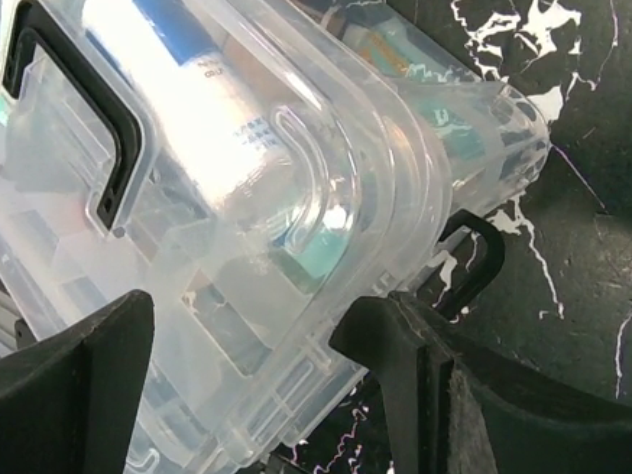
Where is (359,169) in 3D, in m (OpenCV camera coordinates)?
(0.010, -0.016, 0.135)

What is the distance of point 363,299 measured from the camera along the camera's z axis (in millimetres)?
143

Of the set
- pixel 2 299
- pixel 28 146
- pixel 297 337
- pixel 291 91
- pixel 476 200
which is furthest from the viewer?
pixel 2 299

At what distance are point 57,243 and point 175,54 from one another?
0.357 feet

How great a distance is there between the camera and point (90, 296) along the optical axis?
22.3 cm

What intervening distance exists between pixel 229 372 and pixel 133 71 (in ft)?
0.324

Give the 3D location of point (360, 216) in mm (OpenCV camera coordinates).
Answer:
(11, -5, 136)

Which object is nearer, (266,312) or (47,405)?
(47,405)

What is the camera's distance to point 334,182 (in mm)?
139

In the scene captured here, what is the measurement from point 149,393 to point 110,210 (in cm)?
7.2

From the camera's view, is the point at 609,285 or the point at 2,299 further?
the point at 2,299

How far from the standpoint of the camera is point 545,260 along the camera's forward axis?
0.244 meters

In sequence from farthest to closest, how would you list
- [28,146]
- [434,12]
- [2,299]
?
1. [2,299]
2. [434,12]
3. [28,146]

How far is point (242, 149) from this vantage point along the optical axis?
0.503ft

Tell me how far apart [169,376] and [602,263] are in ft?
0.573

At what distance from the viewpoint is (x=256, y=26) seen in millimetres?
146

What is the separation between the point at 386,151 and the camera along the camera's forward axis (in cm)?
12.9

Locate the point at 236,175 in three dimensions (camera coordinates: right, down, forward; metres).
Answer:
(-0.022, -0.017, 0.155)

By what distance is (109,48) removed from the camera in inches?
6.78

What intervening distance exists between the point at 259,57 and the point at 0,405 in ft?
0.339

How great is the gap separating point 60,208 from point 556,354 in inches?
8.56

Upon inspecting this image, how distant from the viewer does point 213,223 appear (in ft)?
0.545

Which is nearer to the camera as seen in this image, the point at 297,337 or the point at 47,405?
the point at 47,405
